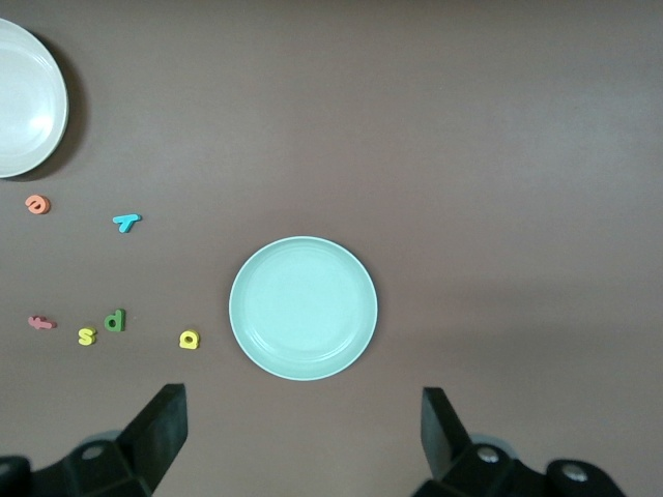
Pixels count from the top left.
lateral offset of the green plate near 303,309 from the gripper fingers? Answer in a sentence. To line the gripper up with the green plate near 303,309, it needs to move 2.9 cm to the left.
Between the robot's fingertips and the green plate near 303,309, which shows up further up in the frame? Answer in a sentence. The green plate near 303,309 is further up in the frame.
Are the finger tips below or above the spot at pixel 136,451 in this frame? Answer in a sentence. In the frame, the finger tips are above the spot at pixel 136,451.
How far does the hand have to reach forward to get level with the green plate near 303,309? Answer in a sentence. The green plate near 303,309 lies ahead of the gripper tips, along the gripper axis, by 38.9 cm.
